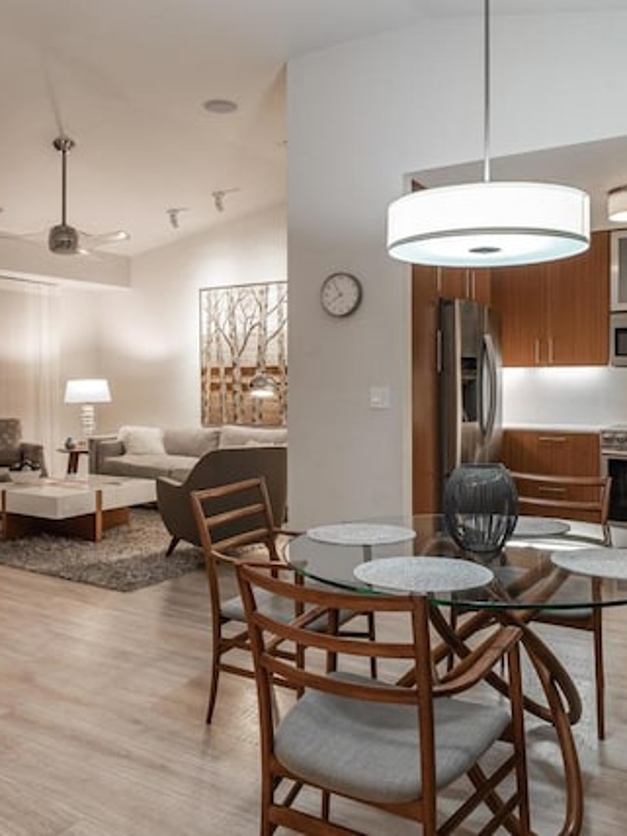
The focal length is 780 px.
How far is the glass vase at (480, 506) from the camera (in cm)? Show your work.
Endpoints: (481, 463), (481, 560)
Actual size ≈ 29.8 cm
Size in pixels = 560 - 463 = 97 px
Distance from the camera = focal length × actual size / size in pixels = 780 × 29.8 / 97 = 239.6 cm
